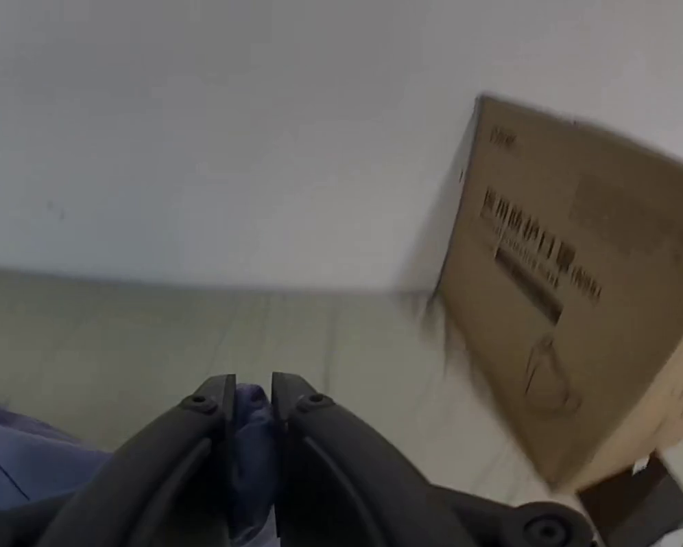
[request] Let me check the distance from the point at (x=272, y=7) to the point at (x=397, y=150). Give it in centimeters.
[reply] 38
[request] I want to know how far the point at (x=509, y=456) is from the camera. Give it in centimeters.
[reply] 57
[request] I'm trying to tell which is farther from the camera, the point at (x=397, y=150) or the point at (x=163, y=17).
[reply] point at (x=397, y=150)
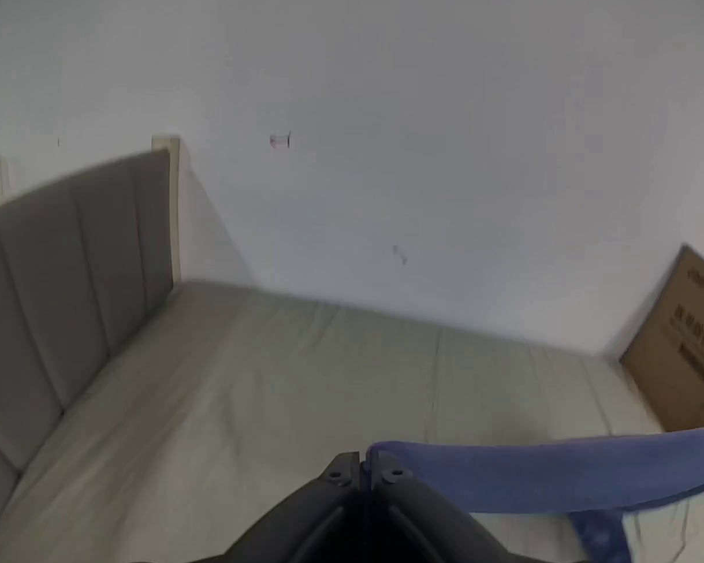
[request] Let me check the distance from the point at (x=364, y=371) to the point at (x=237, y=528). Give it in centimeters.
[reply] 39
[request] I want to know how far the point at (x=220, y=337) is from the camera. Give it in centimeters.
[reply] 65
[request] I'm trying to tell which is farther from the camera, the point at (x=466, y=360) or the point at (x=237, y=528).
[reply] point at (x=466, y=360)
